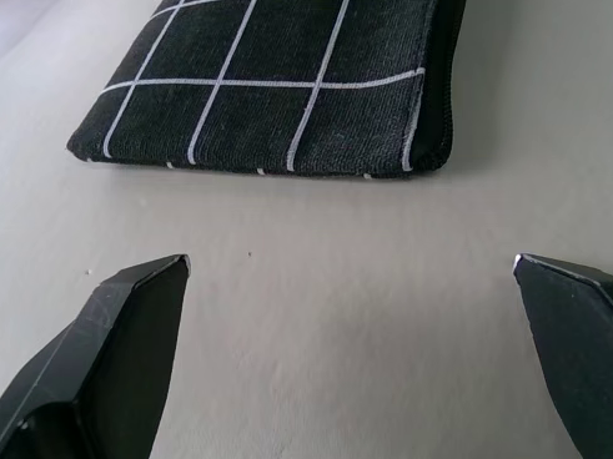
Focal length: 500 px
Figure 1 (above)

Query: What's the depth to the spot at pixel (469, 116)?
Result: 14.1 cm.
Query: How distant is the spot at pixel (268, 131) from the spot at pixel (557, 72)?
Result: 8.4 cm.
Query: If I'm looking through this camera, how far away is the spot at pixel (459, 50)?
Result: 15.7 cm.
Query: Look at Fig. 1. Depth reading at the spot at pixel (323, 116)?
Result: 14.7 cm.
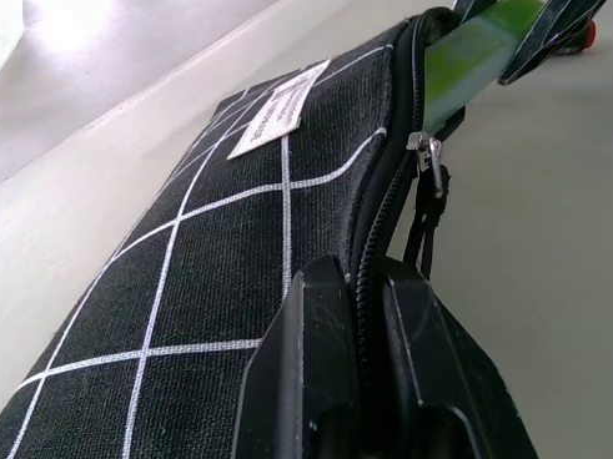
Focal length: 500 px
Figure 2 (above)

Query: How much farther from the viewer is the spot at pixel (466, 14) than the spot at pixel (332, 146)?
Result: 7.5 cm.
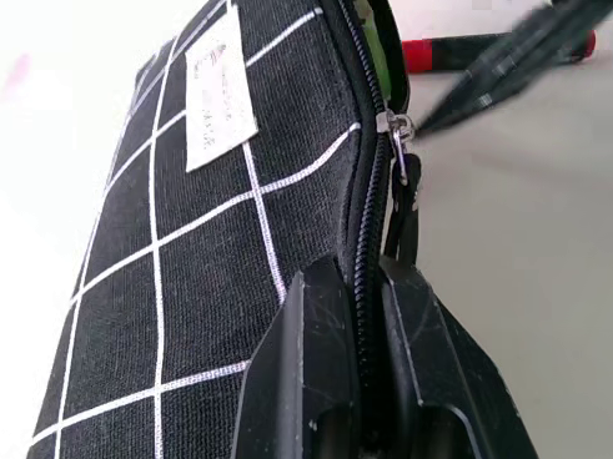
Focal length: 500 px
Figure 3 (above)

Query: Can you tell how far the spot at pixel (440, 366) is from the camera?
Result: 6.3 cm.
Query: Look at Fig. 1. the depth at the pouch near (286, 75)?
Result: 16.0 cm.
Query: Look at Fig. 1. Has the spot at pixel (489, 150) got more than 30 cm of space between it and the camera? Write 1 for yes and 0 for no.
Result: 0
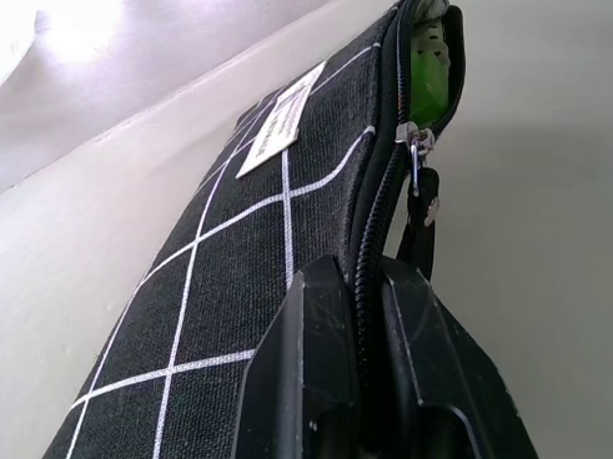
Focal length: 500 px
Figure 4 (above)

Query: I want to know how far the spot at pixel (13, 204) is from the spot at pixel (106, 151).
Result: 5.6 cm.
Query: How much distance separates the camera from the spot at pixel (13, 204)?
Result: 24.4 cm.
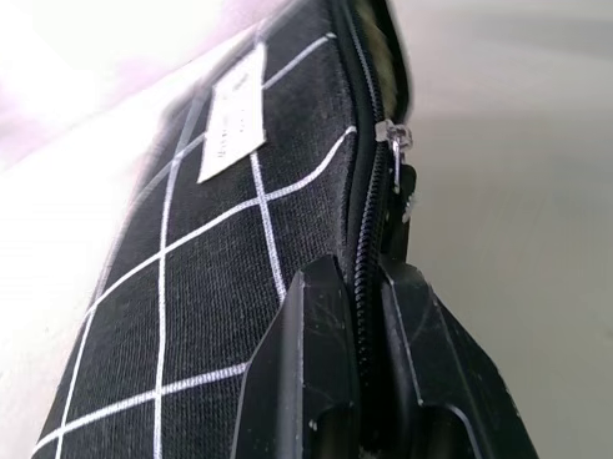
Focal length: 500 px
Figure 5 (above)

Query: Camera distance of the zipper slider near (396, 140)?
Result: 10.4 cm.
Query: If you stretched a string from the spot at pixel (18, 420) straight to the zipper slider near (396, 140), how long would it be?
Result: 14.5 cm.
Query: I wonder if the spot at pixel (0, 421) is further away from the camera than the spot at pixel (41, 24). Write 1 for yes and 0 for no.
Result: 0
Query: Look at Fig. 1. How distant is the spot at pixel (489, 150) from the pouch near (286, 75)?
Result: 6.8 cm.
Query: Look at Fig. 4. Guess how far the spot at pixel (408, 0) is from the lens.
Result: 15.2 cm.
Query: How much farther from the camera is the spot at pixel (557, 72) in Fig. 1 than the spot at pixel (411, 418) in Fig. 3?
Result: 7.9 cm.
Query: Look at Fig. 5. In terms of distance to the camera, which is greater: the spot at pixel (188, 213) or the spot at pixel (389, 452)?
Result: The spot at pixel (188, 213).
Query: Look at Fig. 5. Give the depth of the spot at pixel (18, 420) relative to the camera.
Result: 15.3 cm.
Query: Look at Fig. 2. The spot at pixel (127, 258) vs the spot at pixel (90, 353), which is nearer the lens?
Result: The spot at pixel (90, 353).
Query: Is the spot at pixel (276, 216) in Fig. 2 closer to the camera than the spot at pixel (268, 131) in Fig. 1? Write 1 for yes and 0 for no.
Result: 1
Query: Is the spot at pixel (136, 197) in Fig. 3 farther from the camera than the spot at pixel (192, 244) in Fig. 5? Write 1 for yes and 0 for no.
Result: 1
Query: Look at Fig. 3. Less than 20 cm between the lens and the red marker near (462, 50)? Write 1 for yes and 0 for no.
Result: 0
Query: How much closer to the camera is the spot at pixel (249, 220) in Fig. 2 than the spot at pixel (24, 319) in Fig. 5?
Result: 5.1 cm.
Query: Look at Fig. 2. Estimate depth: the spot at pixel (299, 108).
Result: 15.8 cm.
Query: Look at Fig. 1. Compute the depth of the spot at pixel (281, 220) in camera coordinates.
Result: 14.4 cm.
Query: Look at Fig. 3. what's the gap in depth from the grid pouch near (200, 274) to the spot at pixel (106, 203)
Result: 6.1 cm.
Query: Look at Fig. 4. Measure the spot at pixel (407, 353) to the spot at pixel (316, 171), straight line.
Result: 7.4 cm.
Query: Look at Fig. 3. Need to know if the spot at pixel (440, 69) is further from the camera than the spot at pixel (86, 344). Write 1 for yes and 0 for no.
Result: 1
